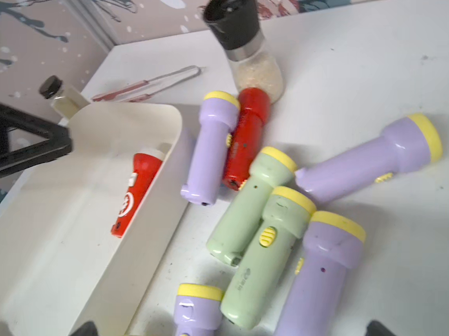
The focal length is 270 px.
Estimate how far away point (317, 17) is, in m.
0.419
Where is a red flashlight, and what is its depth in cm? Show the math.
Pixel: (253, 98)
Endpoints: (232, 136), (261, 142)
Size in the image = sqrt((261 - 232)**2 + (142 - 136)**2) = 30 px
True size ~ 3.5 cm
Distance = focal length * true size / size in the image = 270 * 3.5 / 30 = 31.5 cm
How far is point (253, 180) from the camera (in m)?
0.274
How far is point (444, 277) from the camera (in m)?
0.205
